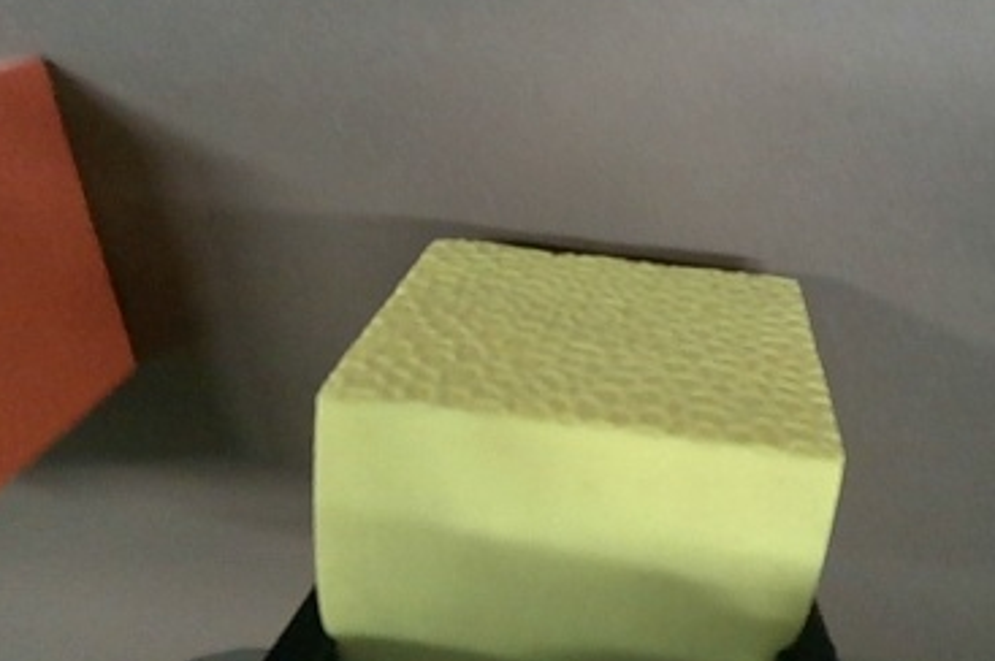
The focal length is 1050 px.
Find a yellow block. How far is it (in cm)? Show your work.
Pixel: (581, 453)
Edges: (316, 532), (812, 590)
Apparent size = sqrt((812 - 316)^2 + (590 - 532)^2) = 499 px
Real size: about 5.8 cm
Distance from the camera = focal length * real size / apparent size = 1050 * 5.8 / 499 = 12.2 cm
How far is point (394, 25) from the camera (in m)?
0.172
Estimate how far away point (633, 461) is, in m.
0.117
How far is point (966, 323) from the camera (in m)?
0.183
